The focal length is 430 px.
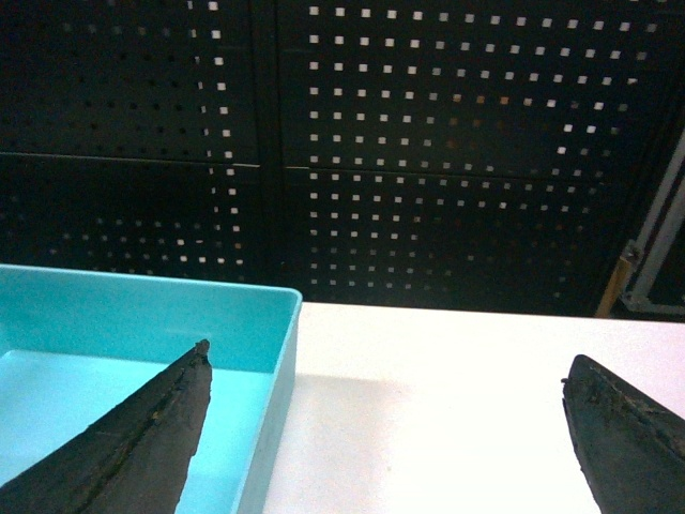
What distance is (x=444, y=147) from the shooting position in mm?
713

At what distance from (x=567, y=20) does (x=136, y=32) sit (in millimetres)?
632

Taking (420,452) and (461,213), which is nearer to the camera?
(420,452)

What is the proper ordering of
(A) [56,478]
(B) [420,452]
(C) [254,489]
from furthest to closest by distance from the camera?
(B) [420,452] → (C) [254,489] → (A) [56,478]

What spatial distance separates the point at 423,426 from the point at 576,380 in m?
0.314

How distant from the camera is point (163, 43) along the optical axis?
0.642m

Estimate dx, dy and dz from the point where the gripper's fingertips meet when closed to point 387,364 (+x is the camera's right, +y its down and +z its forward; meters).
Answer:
(0.031, 0.081, 0.349)

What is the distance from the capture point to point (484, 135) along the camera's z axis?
700 mm

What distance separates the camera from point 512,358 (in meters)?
0.463

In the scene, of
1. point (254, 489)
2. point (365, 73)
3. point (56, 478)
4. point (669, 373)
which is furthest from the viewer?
point (365, 73)

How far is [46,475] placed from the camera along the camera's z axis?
0.206ft

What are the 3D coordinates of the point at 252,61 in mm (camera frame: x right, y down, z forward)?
(-150, -312, 650)

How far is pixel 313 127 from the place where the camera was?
69.9 cm

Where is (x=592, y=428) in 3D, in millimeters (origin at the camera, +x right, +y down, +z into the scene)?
(50, 34, 88)

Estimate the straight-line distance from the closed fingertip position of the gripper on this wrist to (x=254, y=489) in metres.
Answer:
0.217

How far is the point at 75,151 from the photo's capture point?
2.417 feet

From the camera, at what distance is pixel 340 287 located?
0.860 meters

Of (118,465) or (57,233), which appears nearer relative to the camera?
(118,465)

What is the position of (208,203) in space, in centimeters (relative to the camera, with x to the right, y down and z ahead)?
(-25.8, -11.2, 77.6)

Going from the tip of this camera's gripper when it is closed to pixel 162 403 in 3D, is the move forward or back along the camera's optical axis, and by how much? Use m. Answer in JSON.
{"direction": "back", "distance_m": 0.023}

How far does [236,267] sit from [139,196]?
0.703 feet

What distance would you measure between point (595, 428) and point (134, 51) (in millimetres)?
769

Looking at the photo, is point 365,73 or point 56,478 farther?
point 365,73

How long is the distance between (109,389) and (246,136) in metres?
0.456

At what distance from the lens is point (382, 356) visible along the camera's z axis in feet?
1.513

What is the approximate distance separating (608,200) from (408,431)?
61.4cm

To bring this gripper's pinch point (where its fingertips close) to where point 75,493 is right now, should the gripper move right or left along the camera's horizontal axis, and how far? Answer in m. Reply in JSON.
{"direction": "left", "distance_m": 0.048}
